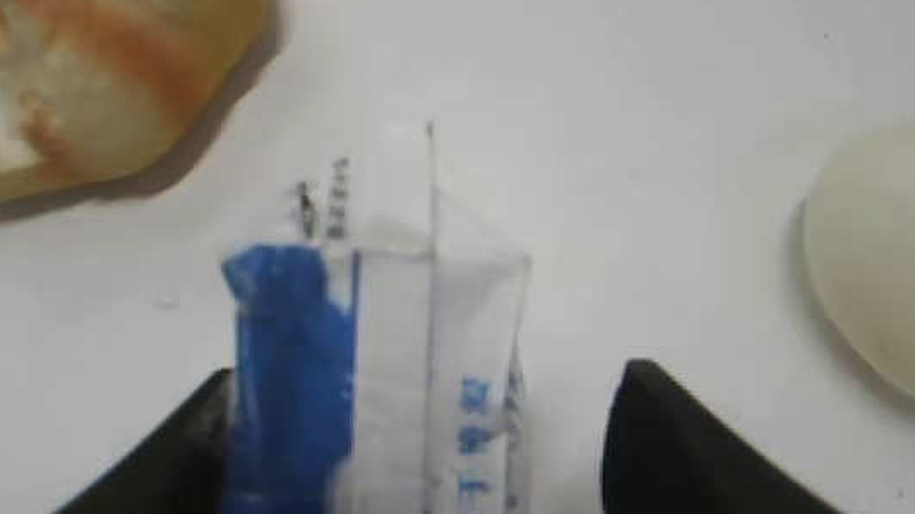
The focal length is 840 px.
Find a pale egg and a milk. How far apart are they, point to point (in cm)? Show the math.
Pale egg: at (902, 257), depth ≈ 16.2 cm
Milk: at (382, 448), depth ≈ 8.8 cm
Difference across the image ≈ 9.6 cm
Depth difference = 16.2 - 8.8 = 7.4 cm
Distance = sqrt(difference across the image^2 + depth difference^2) = sqrt(9.6^2 + 7.4^2) = 12.1 cm
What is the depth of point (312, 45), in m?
0.21
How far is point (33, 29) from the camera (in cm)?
17.2
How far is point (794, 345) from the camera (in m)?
0.19
